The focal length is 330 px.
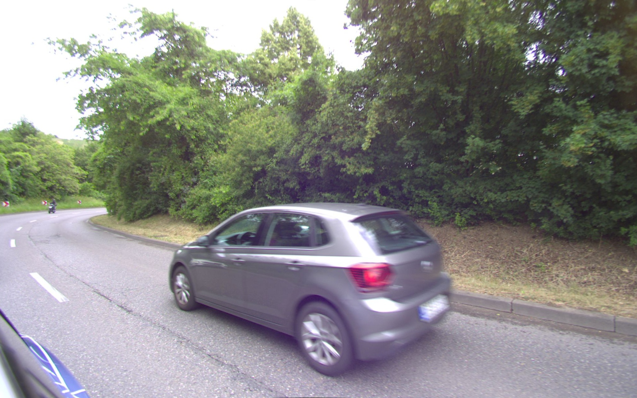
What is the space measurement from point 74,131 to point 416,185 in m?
19.6

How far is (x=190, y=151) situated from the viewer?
1479cm

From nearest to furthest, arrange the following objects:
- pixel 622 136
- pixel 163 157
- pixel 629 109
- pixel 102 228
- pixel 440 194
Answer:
pixel 622 136, pixel 629 109, pixel 440 194, pixel 163 157, pixel 102 228

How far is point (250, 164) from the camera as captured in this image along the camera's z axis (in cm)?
1064

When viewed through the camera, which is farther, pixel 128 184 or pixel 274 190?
pixel 128 184

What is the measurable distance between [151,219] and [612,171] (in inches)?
794

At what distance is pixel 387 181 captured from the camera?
9121mm

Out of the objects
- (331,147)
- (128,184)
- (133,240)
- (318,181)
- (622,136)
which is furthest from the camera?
(128,184)

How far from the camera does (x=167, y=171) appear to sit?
15469mm

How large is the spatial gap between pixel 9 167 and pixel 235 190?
45012 mm

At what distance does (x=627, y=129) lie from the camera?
459 cm

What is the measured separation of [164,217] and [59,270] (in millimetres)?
11133

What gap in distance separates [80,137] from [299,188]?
628 inches

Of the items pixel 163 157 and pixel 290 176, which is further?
pixel 163 157

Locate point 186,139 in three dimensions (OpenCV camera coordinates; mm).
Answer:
(-5993, -2668, 15659)

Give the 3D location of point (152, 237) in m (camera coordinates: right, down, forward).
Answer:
(-6.18, 1.47, 12.70)

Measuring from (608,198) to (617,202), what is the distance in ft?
0.57

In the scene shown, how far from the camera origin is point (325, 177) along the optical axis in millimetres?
9741

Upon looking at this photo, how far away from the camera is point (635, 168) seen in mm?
5032

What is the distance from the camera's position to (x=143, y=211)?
66.2ft

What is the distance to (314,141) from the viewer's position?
9.03 metres

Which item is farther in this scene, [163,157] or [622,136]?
[163,157]

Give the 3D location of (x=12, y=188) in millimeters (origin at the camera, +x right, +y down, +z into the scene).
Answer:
(-34889, -1032, 38344)
